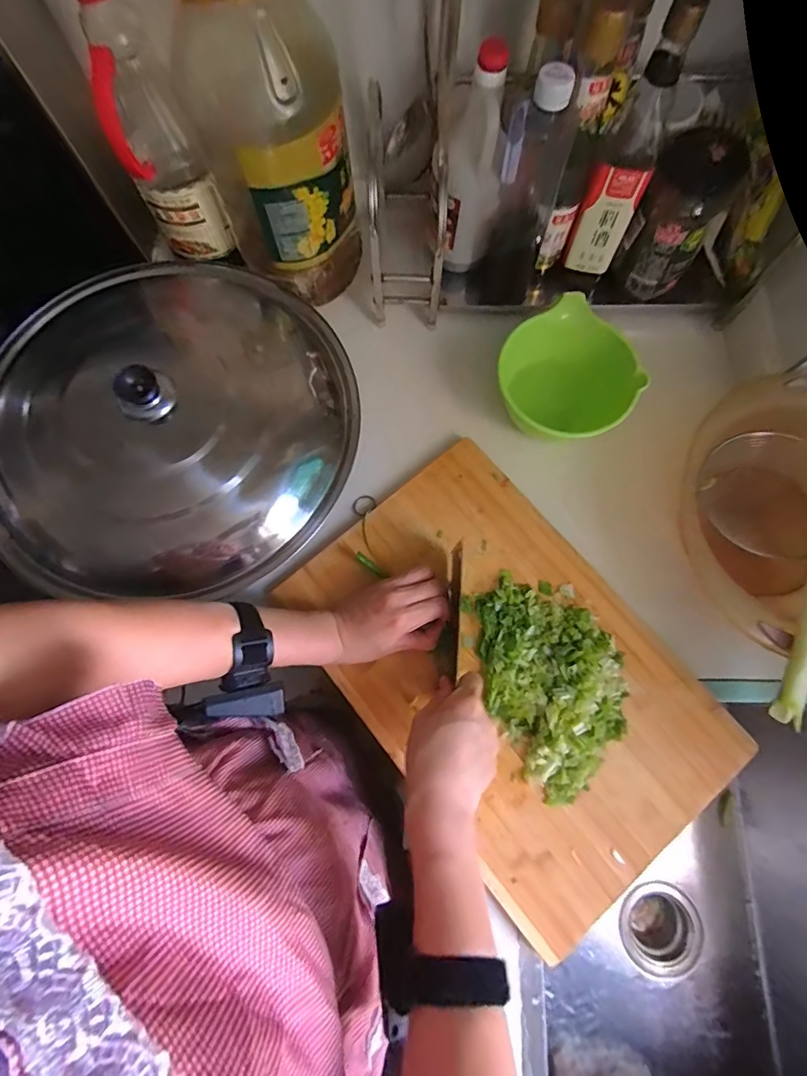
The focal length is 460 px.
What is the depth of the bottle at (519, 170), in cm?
51.0
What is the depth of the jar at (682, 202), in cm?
51.7
